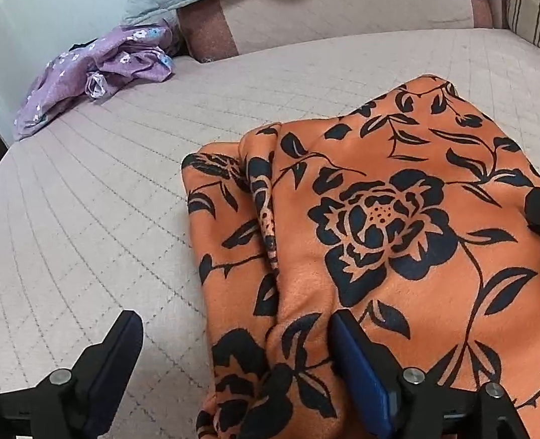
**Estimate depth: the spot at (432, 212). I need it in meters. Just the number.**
0.131

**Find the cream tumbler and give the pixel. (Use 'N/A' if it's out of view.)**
N/A

